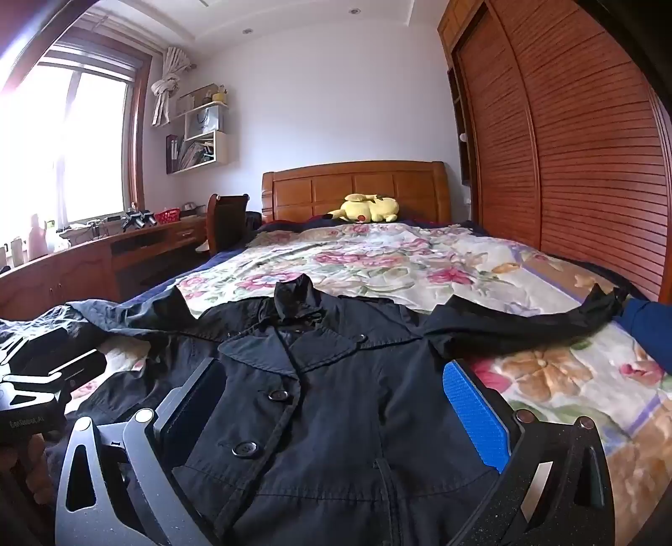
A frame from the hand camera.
quick one: in the image, would the large dark navy garment at (x=332, y=438) go down or up to get to the wooden headboard at (x=297, y=194)?
Up.
Relative to the yellow plush toy, is the large dark navy garment at (x=332, y=438) closer to or farther from the camera?
Closer.
As seen in the frame, should the large dark navy garment at (x=332, y=438) be carried up or down to reach the yellow plush toy?
Up.
Suppose the wooden headboard at (x=297, y=194) doesn't move. Would the large dark navy garment at (x=332, y=438) have to travel farther from the camera or closer to the camera to reach it?
Farther.
